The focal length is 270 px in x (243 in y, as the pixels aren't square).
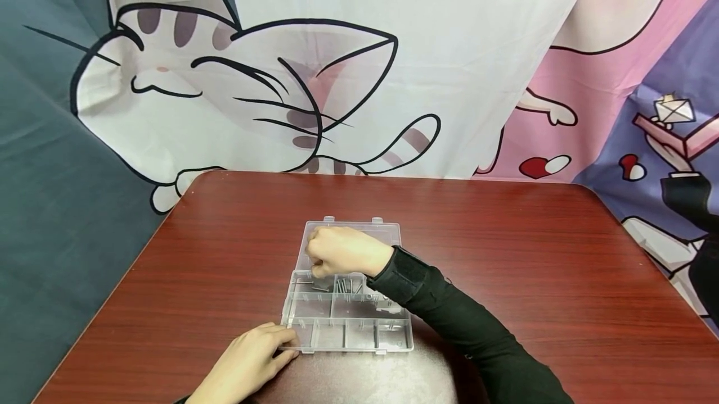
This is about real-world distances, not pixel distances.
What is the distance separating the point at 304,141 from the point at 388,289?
1.400 feet

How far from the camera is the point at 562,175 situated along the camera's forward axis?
66.7 cm

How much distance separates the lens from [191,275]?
19.17 inches

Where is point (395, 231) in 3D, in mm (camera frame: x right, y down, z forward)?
(77, 68, 561)

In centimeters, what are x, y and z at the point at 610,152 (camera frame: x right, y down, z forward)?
(54.2, -11.9, 56.2)

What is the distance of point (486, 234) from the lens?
57.0 centimetres

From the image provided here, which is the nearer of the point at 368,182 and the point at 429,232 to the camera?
the point at 429,232

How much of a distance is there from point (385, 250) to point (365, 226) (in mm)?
236

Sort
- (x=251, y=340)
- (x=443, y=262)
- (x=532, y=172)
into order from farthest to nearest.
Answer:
(x=532, y=172), (x=443, y=262), (x=251, y=340)

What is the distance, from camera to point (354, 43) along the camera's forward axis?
1.443 ft

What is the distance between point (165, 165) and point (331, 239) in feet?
1.437

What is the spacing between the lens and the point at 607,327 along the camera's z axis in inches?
16.75

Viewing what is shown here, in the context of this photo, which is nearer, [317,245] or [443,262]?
[317,245]

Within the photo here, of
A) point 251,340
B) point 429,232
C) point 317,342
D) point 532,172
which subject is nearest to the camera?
point 251,340

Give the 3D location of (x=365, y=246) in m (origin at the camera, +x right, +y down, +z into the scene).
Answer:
(0.008, 0.061, 0.331)

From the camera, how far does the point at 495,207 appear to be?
63.9 centimetres

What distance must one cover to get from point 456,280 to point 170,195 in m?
0.607

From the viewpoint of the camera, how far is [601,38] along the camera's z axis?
0.409m

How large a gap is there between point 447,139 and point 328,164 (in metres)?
0.288

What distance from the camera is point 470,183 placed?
2.316 feet

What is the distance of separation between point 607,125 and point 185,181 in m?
0.920

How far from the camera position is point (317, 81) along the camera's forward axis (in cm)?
49.6

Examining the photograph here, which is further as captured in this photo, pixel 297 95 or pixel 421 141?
pixel 421 141
